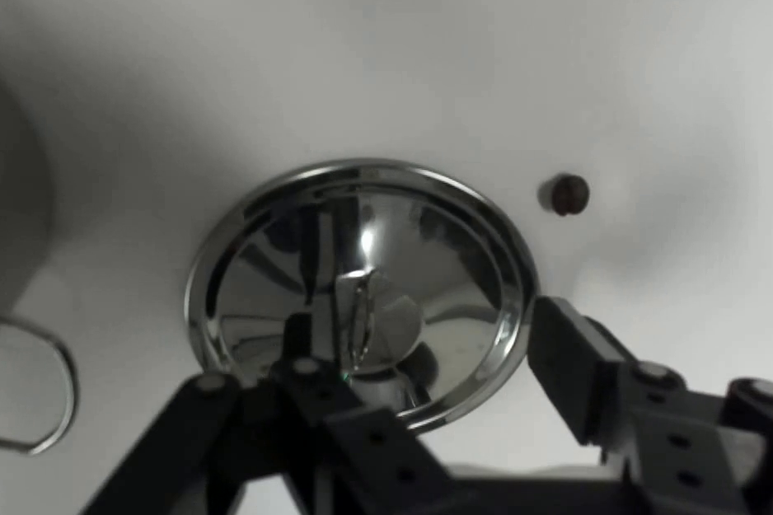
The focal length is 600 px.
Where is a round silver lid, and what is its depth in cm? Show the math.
Position in the image: (365, 269)
Opposite edges: (206, 241), (527, 328)
Size in the image = √((527 - 206)² + (328 - 241)²) = 333 px
Actual size ≈ 9.5 cm
Depth = focal length · actual size / size in the image = 600 · 9.5 / 333 = 17.1 cm
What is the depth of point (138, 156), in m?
0.153
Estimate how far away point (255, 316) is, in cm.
17.1
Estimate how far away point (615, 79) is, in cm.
14.7
